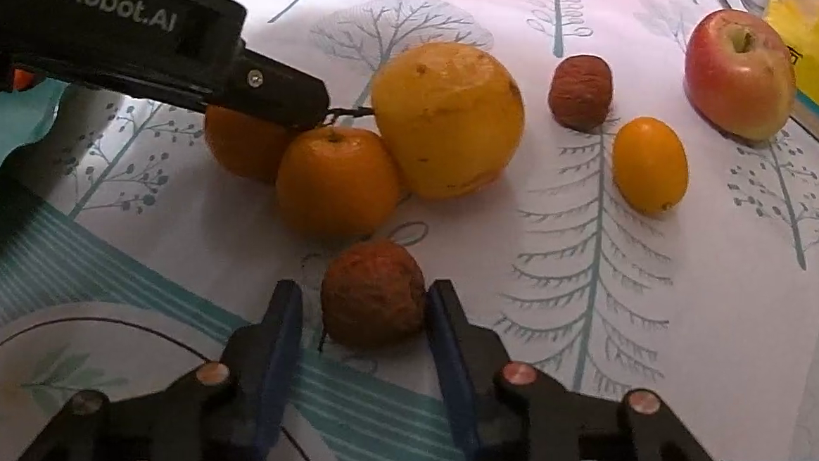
### The wrinkled brown fruit at <373, 294>: which way does the white leaf-print plate at <32, 391> have to move to get there, right or left?
right

### Toward the wrinkled brown fruit at <373, 294> in the image: is the white leaf-print plate at <32, 391> moved up or down?
up

### right or left: where does the large yellow citrus have to go to get to the small yellow-orange fruit at <649, 162>?
right

